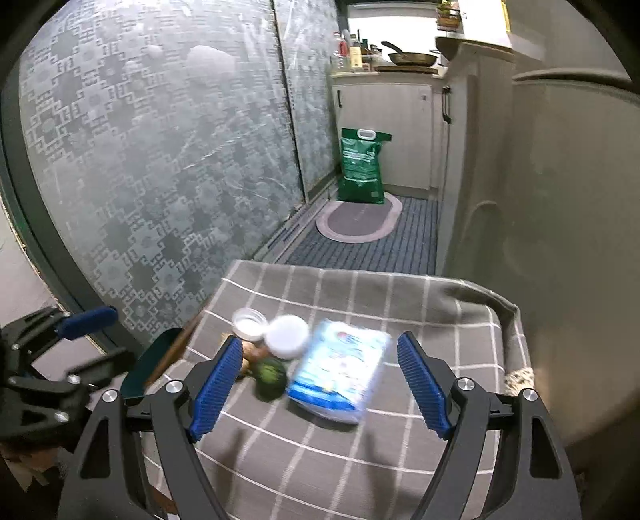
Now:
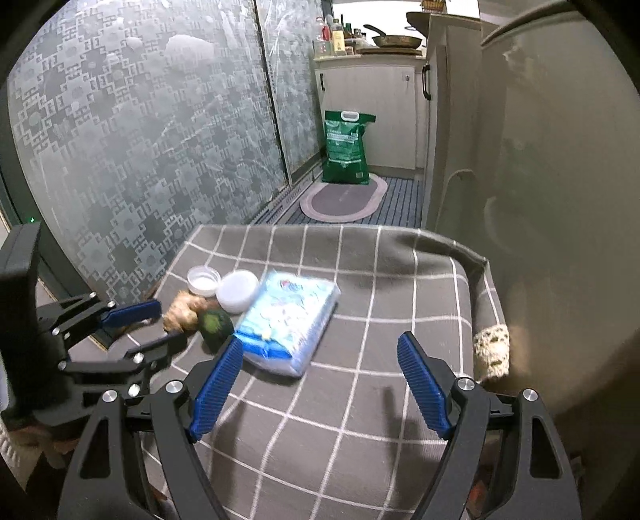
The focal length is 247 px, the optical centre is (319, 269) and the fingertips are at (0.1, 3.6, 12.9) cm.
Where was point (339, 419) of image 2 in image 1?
[396, 459]
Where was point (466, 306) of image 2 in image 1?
[500, 352]
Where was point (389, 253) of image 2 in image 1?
[436, 304]
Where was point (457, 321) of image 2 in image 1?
[493, 368]
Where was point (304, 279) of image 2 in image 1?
[359, 330]
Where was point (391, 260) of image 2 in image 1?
[437, 310]
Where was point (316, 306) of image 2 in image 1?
[374, 359]
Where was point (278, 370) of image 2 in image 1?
[342, 420]
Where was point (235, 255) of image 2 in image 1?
[279, 297]
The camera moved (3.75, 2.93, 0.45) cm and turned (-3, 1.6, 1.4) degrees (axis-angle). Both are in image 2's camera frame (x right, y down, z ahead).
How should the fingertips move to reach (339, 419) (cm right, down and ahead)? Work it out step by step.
Same point in image 1: (396, 459)
Lens distortion: too large to triangulate
Estimated depth ≈ 11.9 cm
Right of the camera ≈ 1.1 cm
Down from the camera ≈ 8.4 cm
Offset = (right, down, depth) - fingertips = (1.1, 8.4, 11.9) - (0.1, 3.6, 12.9) = (1.0, 4.8, -1.0) cm
If I closed now, would that point be between the fingertips? no
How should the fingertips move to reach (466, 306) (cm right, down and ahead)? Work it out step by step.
Same point in image 1: (500, 352)
Lens distortion: too large to triangulate
Estimated depth ≈ 15.3 cm
Right of the camera ≈ 10.6 cm
Down from the camera ≈ 2.6 cm
Offset = (right, down, depth) - fingertips = (10.6, 2.6, 15.3) - (0.1, 3.6, 12.9) = (10.5, -1.0, 2.4) cm
If I closed now, would that point be between the fingertips? no
